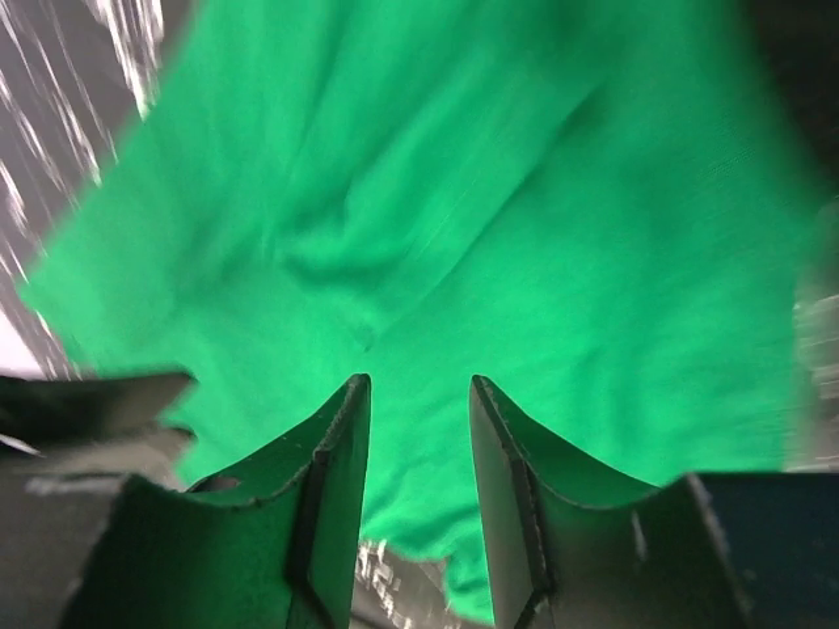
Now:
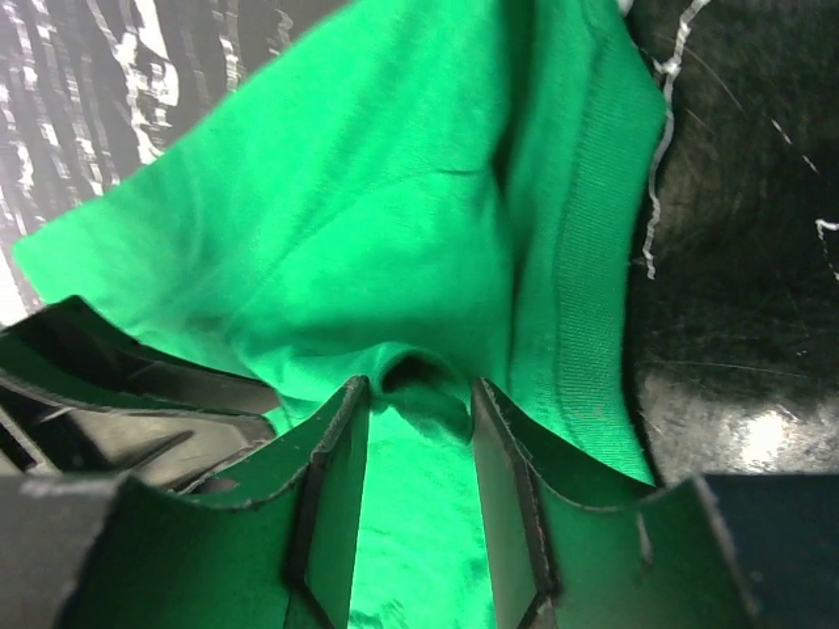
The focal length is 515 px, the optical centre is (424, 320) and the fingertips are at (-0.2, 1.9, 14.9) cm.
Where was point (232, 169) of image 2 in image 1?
[241, 54]
